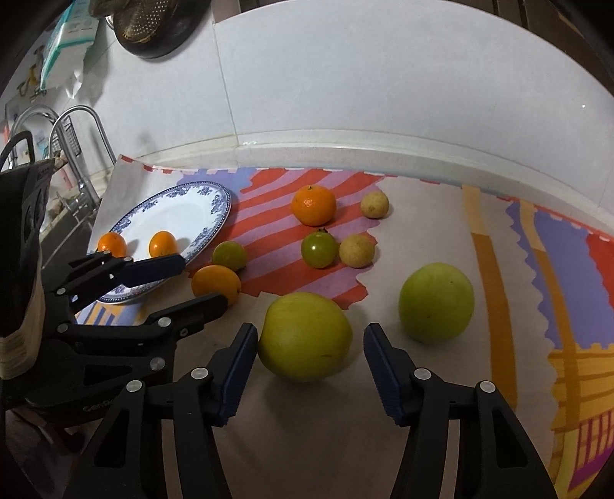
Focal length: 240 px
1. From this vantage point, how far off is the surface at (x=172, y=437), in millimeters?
103 millimeters
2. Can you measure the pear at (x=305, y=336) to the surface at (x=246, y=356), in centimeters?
2.8 centimeters
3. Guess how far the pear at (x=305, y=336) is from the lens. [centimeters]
10.2 centimeters
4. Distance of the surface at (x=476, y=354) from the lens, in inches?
4.8 inches
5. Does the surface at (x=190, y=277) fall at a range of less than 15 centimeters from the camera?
No
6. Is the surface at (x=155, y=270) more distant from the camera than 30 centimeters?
No
